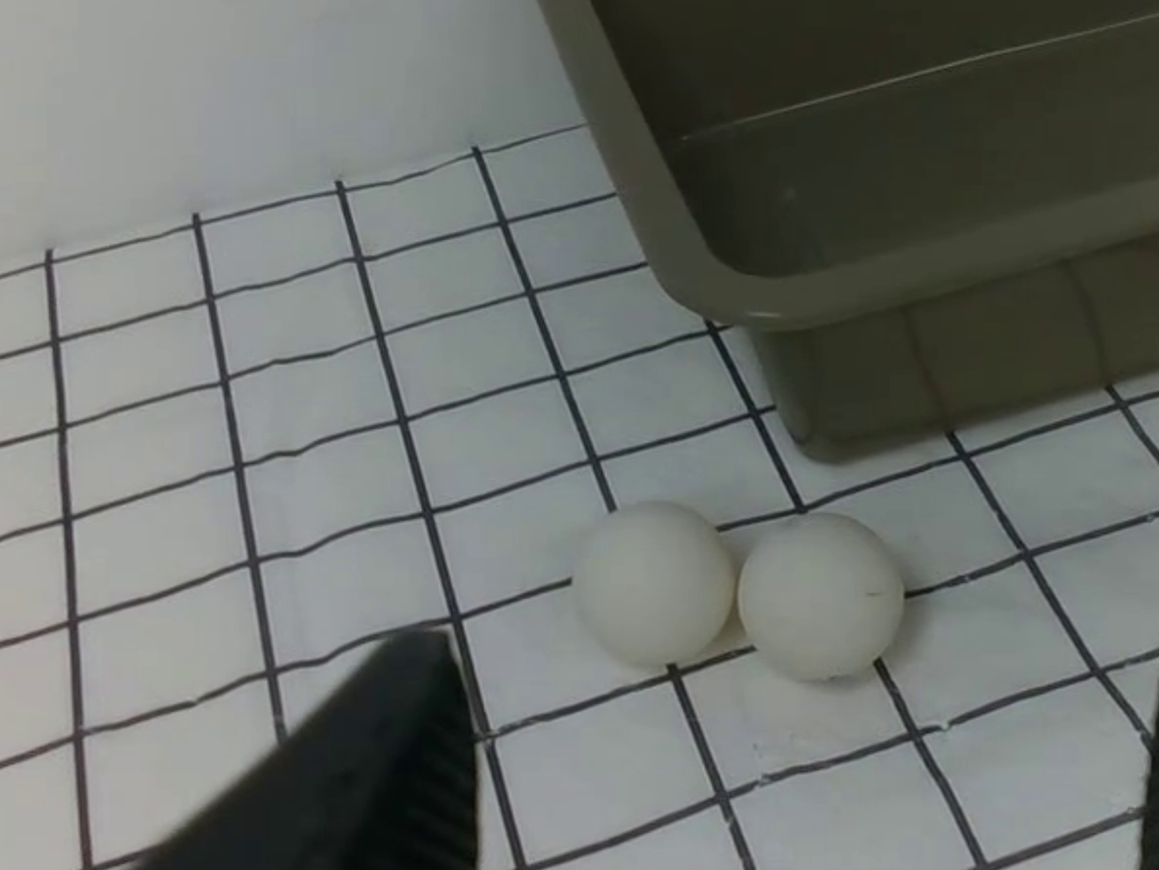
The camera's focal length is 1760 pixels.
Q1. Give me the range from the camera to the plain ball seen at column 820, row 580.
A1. The depth is 419 mm.

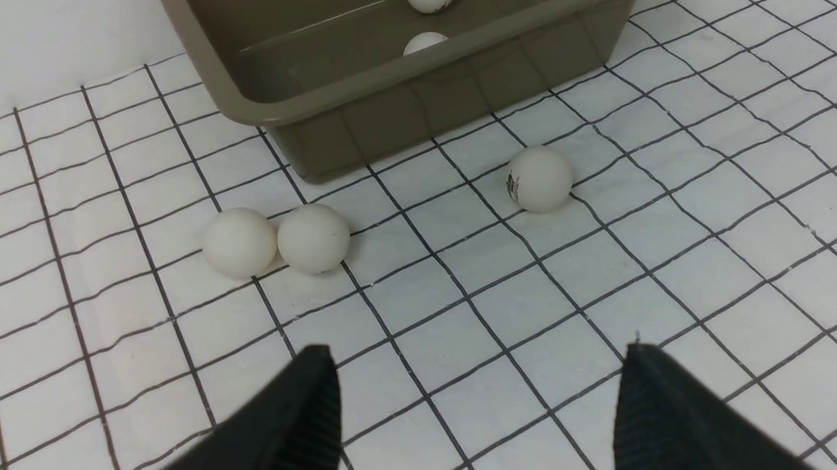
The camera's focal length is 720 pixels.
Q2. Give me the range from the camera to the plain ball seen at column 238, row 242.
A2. The depth is 407 mm.

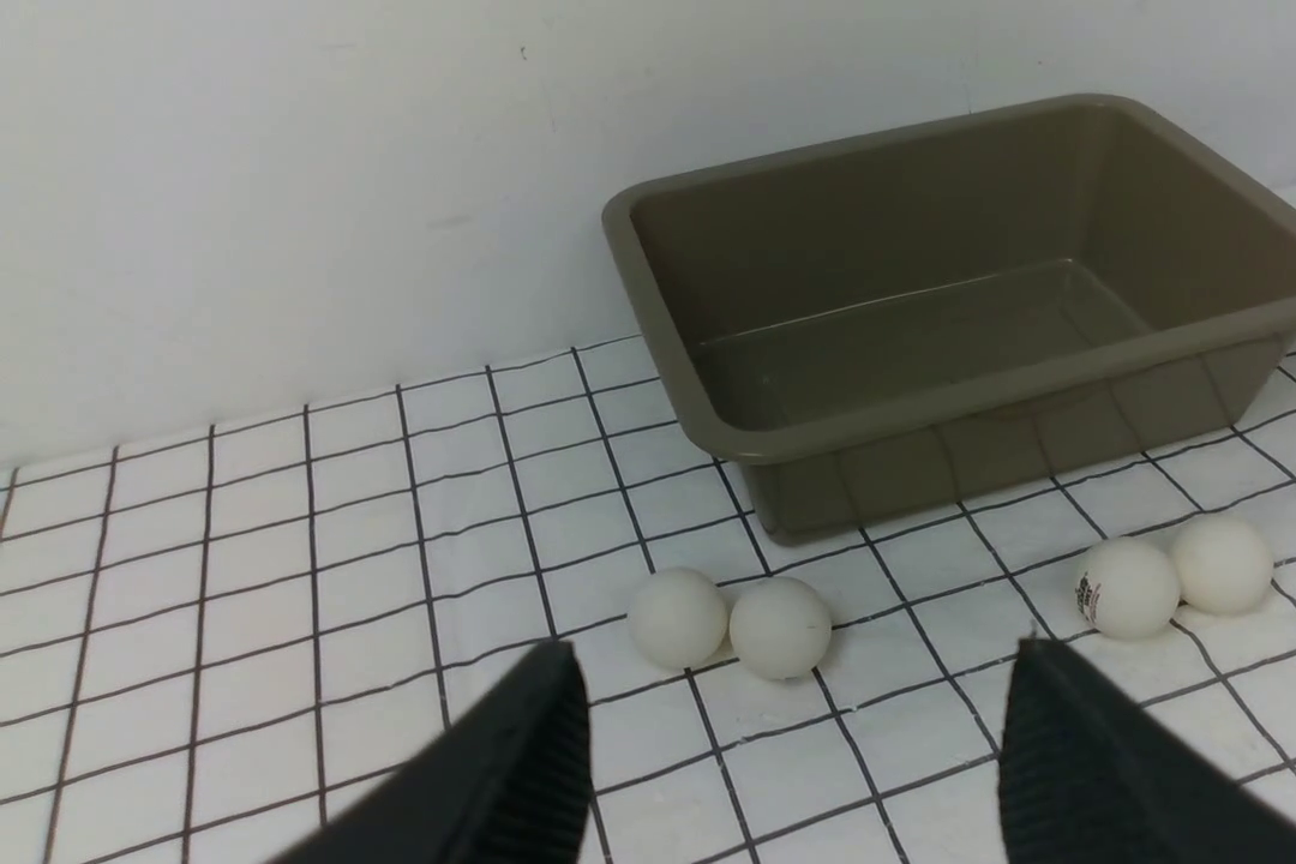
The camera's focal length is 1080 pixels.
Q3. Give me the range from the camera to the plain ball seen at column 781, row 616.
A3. The depth is 420 mm.

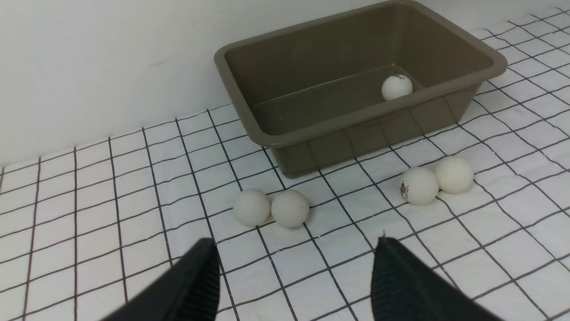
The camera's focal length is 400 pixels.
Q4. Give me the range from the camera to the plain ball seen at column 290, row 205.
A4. The depth is 416 mm.

